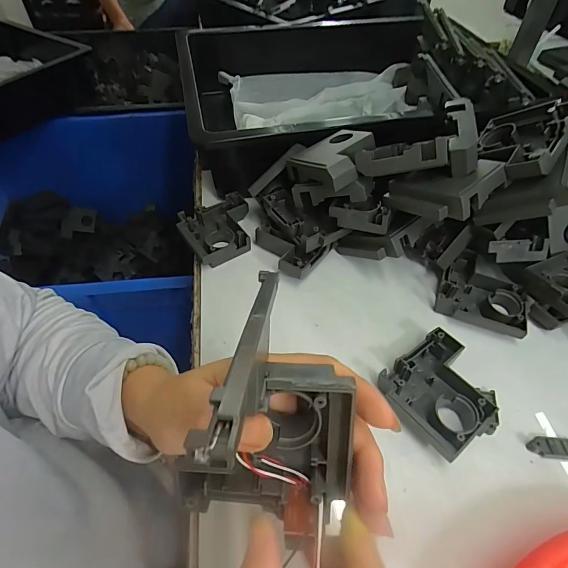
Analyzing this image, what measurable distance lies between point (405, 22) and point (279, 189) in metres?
0.44

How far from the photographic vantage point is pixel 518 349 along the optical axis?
0.34 metres

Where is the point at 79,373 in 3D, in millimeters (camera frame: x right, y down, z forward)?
(-138, 61, 253)

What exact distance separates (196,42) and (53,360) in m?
0.51

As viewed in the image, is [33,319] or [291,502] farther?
[33,319]

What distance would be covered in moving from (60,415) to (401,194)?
0.32m

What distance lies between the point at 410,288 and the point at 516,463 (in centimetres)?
17.0

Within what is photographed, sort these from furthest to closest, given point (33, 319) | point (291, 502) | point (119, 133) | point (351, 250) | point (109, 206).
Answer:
point (109, 206) → point (119, 133) → point (351, 250) → point (33, 319) → point (291, 502)

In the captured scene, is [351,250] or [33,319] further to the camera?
[351,250]

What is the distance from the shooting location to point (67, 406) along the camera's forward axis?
0.26 metres

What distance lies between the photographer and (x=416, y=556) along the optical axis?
24.3cm

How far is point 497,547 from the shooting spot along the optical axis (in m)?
0.24

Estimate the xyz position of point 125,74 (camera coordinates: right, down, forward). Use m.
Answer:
(-0.432, -0.572, 1.022)

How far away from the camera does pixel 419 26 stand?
0.62 meters

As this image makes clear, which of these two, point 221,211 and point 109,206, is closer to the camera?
point 221,211

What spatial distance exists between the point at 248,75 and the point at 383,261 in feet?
1.40

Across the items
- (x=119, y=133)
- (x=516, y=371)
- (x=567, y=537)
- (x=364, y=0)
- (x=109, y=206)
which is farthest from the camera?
(x=109, y=206)

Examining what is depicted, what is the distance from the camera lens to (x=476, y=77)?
493mm

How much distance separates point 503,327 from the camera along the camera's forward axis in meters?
0.34

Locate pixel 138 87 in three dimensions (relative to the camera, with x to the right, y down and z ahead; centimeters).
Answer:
(-39.0, -52.8, 100.6)

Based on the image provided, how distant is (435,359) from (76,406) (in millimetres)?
285

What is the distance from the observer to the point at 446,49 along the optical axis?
523 mm

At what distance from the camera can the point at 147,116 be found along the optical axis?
79.6 centimetres
